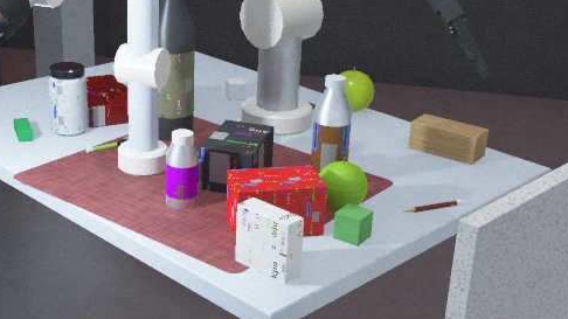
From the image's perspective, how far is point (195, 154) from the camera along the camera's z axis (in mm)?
1260

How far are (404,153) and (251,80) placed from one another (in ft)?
1.490

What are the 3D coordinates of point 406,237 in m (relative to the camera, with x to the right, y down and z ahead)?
(0.166, 0.106, 1.232)

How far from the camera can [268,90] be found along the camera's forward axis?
1564 mm

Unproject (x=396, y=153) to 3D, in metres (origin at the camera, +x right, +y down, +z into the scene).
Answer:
(0.188, -0.010, 1.517)

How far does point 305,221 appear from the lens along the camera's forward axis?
1208 mm

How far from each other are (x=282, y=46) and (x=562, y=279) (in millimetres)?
703

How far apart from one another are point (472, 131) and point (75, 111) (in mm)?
656

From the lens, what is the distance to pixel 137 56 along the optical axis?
1.316 m

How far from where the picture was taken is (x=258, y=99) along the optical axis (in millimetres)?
1588

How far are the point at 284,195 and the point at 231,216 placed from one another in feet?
0.272

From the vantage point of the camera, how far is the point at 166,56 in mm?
1343

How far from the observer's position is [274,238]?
3.572 ft

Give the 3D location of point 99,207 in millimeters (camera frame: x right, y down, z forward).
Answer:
(-259, 67, 1267)

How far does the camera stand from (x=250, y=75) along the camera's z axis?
1881 mm

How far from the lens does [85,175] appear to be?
53.74 inches
